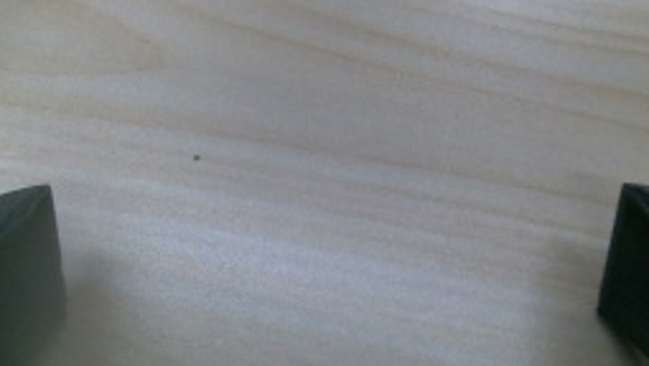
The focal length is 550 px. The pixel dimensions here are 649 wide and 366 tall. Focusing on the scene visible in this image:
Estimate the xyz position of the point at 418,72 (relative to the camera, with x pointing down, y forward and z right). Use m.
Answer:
(-0.025, 0.125, 0.021)

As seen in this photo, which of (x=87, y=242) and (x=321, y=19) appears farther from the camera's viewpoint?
(x=321, y=19)

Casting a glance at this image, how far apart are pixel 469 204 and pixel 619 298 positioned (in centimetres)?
3.2

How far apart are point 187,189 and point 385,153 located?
0.041 metres

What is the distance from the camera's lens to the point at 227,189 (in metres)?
0.109

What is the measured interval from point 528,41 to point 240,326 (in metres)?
0.091

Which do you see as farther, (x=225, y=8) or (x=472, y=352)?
(x=225, y=8)

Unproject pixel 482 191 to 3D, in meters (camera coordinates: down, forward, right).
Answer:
(0.002, 0.113, 0.031)

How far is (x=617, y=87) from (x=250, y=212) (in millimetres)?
85

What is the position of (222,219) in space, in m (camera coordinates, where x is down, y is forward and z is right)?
(0.007, 0.106, -0.020)

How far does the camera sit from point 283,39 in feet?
0.414

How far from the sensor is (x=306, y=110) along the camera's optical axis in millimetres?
118

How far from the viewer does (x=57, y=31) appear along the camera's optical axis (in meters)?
0.123

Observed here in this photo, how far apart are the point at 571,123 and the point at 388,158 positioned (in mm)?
41

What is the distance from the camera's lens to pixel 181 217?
0.347ft

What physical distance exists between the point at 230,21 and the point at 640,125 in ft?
0.304

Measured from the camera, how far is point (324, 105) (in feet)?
0.391

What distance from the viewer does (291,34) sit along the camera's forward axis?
12.7 centimetres

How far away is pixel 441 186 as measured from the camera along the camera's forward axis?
0.370 ft

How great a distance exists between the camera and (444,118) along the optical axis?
0.120 m

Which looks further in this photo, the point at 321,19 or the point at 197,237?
the point at 321,19
